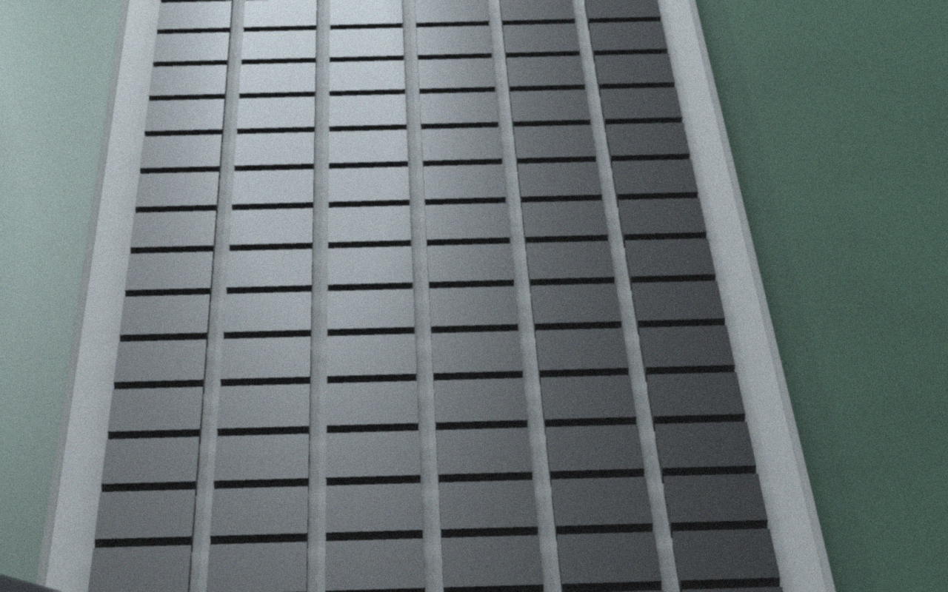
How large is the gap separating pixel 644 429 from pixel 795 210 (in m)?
0.129

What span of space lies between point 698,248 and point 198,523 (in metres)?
0.134

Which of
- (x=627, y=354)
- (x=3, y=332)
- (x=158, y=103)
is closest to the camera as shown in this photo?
(x=627, y=354)

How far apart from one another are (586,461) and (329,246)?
0.102 m

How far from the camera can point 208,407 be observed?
2.158 ft

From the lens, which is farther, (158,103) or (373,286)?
(158,103)

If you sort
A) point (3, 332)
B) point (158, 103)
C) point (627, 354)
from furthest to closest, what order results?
point (158, 103)
point (3, 332)
point (627, 354)

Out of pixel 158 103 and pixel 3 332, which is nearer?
pixel 3 332

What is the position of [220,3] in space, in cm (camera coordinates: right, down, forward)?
(-5.7, -6.5, 82.8)

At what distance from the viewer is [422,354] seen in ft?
2.215

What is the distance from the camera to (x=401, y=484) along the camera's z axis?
62.5 centimetres

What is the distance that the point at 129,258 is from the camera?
70.7cm

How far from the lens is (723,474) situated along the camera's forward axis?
626 millimetres

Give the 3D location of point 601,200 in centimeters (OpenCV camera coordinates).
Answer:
(2.5, -1.9, 72.8)

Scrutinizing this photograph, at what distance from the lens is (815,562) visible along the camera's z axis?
605 millimetres

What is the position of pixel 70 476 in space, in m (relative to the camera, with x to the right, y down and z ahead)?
(-0.069, 0.031, 0.635)

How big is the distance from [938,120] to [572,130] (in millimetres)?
92

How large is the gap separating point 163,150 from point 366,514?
0.160 metres

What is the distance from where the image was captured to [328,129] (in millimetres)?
770

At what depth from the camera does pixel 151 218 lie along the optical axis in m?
0.724

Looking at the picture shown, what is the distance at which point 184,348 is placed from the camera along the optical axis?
67.2cm

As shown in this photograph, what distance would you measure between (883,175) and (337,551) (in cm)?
21.7
